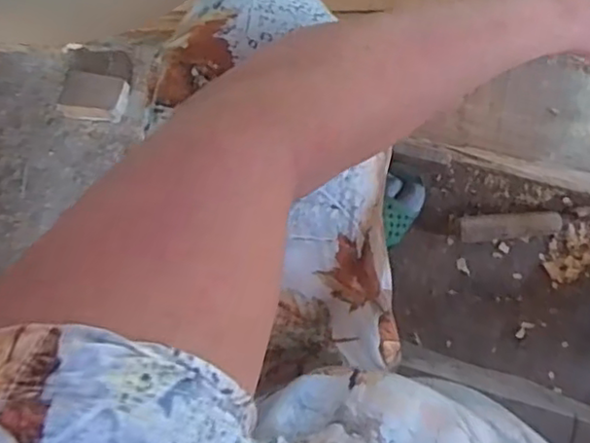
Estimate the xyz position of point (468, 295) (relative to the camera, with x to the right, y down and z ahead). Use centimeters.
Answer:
(20.0, 8.0, 72.2)

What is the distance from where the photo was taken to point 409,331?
28.43 inches

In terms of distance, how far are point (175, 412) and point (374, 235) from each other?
9.63 inches

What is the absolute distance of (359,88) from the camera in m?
0.271

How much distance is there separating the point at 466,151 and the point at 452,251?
115 mm

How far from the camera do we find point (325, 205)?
369 mm

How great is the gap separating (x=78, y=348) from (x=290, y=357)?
0.717ft

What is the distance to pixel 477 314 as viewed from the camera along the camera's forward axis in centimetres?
72.2

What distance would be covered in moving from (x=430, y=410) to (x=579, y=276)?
48.6cm

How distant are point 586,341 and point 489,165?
0.728ft

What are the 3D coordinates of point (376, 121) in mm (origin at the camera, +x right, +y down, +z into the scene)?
(38, -46, 284)

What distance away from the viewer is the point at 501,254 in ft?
2.356

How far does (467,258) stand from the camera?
72.0cm

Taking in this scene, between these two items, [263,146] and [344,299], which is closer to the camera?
[263,146]

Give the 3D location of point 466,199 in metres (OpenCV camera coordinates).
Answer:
(0.201, -0.027, 0.725)

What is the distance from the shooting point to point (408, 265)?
727 mm

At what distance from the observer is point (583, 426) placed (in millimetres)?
578

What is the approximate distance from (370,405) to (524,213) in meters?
0.491

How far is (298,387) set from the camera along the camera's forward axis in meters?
0.296
